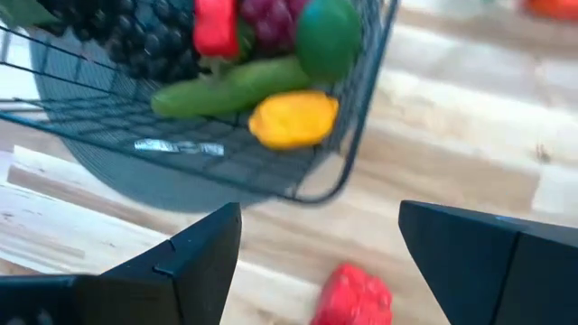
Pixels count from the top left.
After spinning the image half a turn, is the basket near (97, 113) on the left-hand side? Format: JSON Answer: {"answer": "no"}
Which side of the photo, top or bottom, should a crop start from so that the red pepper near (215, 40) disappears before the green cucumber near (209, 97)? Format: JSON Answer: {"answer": "top"}
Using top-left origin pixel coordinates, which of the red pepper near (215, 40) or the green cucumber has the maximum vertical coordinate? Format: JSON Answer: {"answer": "the green cucumber"}
